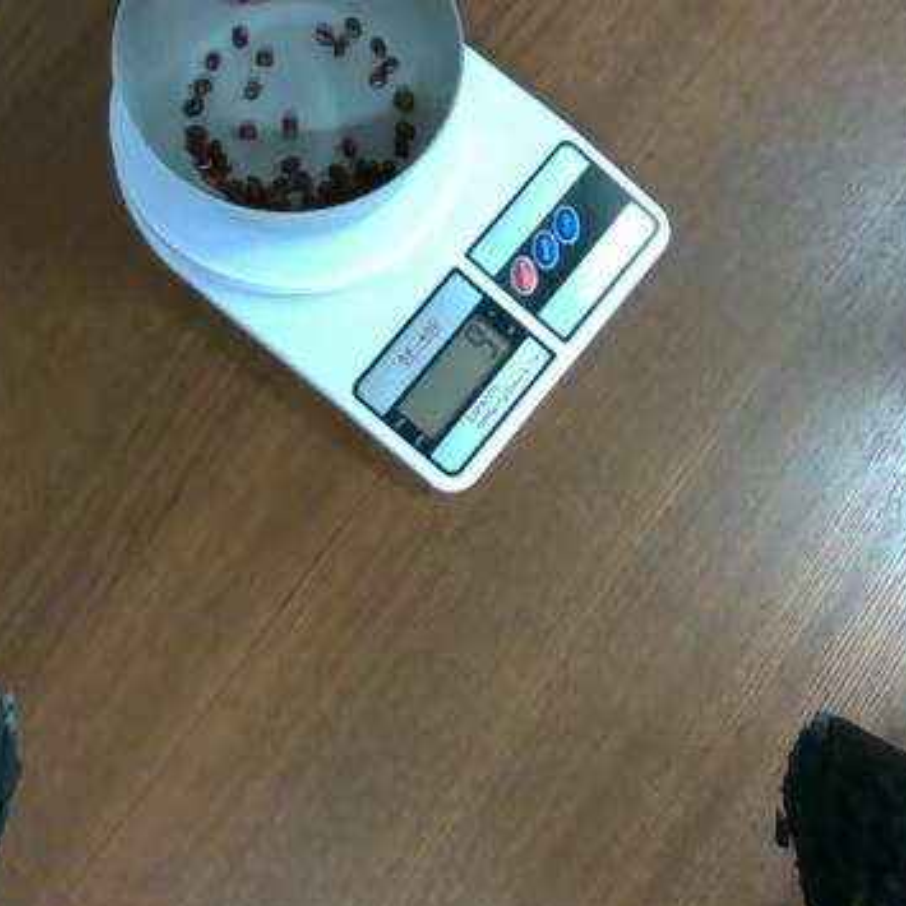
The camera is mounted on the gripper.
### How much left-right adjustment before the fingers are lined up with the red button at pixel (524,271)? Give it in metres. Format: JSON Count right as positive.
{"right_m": 0.045}

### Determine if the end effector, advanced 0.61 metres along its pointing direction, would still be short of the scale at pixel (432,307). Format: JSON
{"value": false}

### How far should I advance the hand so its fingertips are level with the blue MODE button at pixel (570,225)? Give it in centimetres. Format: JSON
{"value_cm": 28.4}

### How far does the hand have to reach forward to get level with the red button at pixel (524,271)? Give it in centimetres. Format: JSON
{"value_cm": 27.2}

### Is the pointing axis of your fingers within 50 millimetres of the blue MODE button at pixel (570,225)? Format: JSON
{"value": false}

